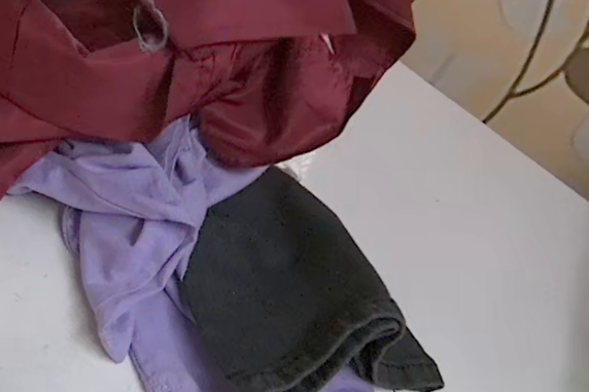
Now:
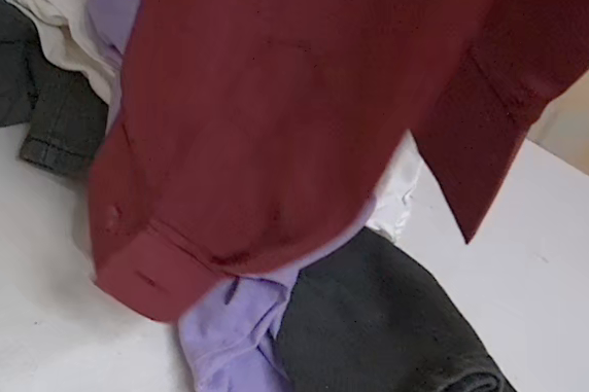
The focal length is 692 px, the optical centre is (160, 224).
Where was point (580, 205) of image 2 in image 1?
[469, 146]
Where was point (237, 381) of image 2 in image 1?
[142, 325]
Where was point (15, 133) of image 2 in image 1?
out of view
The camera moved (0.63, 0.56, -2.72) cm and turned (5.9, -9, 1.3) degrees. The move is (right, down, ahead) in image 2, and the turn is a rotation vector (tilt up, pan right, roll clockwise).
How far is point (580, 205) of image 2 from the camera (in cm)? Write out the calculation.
Match in image 1: (469, 146)
Lens distortion: small
Without the rotation = (469, 146) rotated by (-5.9, 9, -1.3) degrees = (606, 205)
Parallax in x = 606 - 580 = 26 px
Pixels from centre = 606 - 160 = 446 px
Depth = (focal length * move right - pixels from centre * move ahead) / parallax = (692 * 0.63 - 446 * (-2.72)) / 26 = (435.96 - (-1213.12)) / 26 = 1649.08 / 26 = 63.4 cm
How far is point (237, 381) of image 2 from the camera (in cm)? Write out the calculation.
Match in image 1: (142, 325)
Lens distortion: small, but non-square pixels can throw off triangulation
Depth by eye ≈ 39.8 cm
